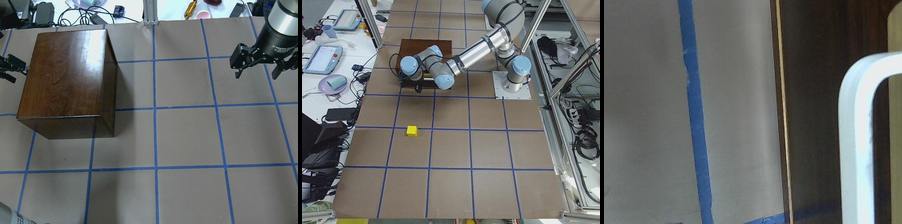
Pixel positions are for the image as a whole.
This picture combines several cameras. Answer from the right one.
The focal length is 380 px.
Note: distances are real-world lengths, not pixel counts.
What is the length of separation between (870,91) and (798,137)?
0.459 feet

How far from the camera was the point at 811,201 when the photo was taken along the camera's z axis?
26.5 centimetres

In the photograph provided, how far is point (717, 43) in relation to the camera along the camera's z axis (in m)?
0.273

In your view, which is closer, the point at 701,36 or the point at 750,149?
the point at 701,36

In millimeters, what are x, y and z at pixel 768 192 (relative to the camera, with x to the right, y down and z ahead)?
(13, 65, 308)

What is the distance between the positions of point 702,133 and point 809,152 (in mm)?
80

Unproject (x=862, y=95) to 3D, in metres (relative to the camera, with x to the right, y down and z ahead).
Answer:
(0.040, -0.006, 0.134)

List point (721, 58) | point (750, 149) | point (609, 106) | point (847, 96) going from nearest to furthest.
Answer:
point (847, 96) < point (609, 106) < point (721, 58) < point (750, 149)

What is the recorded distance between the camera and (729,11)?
0.272 meters

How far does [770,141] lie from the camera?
301 mm

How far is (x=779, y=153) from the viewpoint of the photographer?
30.7 cm

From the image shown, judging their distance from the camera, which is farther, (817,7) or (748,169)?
(748,169)

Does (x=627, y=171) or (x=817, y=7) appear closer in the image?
(x=817, y=7)

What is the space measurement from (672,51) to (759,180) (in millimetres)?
122

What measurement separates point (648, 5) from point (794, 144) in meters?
0.142

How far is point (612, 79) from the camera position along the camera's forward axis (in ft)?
0.831

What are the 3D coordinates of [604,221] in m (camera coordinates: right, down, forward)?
(-0.103, 0.076, 0.268)

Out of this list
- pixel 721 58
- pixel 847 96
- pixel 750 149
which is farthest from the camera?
pixel 750 149

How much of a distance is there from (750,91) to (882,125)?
0.440 feet

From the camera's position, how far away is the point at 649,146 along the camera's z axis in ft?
0.883

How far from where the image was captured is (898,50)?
0.154 metres

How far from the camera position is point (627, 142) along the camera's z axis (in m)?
0.264

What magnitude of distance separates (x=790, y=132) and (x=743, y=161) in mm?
44
